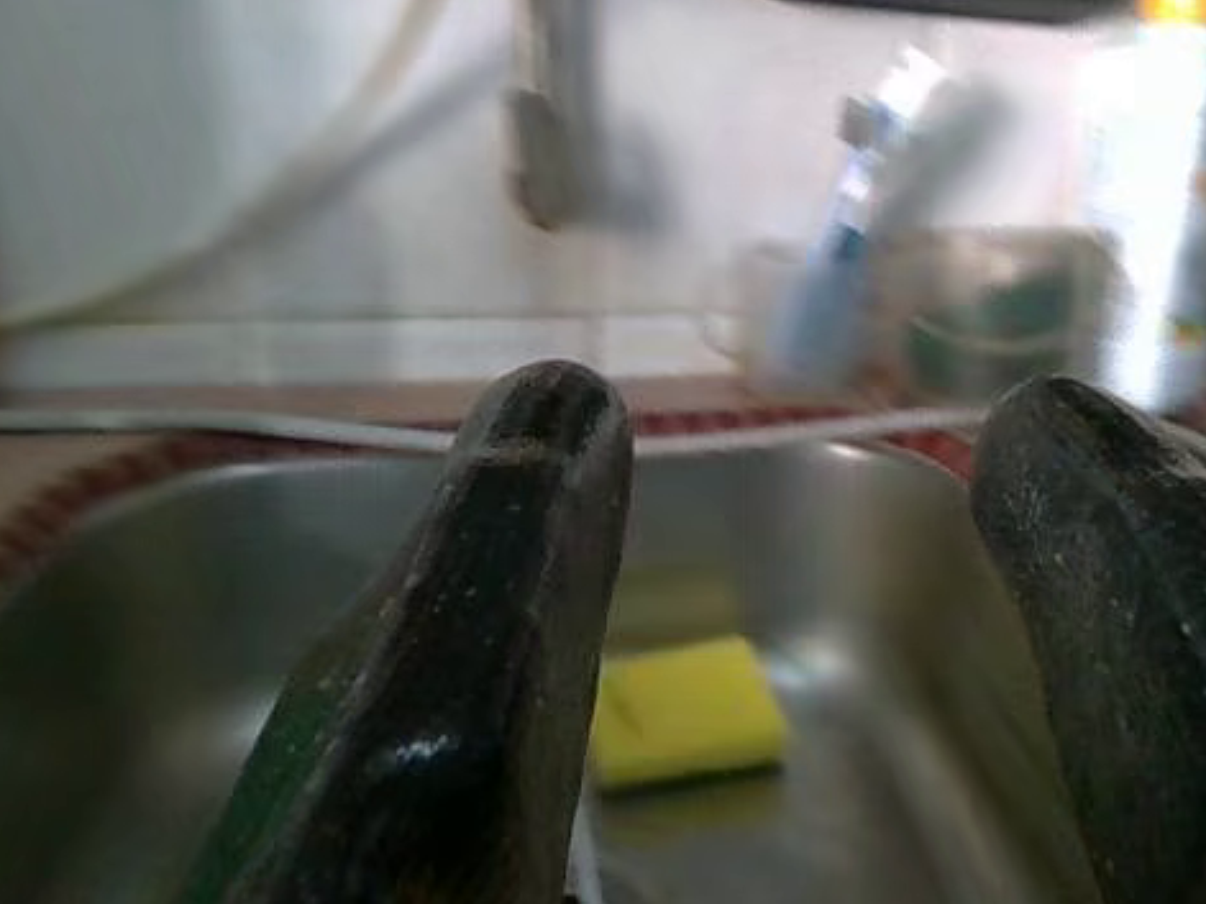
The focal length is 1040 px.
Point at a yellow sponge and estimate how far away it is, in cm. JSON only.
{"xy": [687, 710], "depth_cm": 51.5}
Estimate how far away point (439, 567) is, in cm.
6.6
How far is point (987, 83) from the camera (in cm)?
59.6
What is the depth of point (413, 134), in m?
0.54
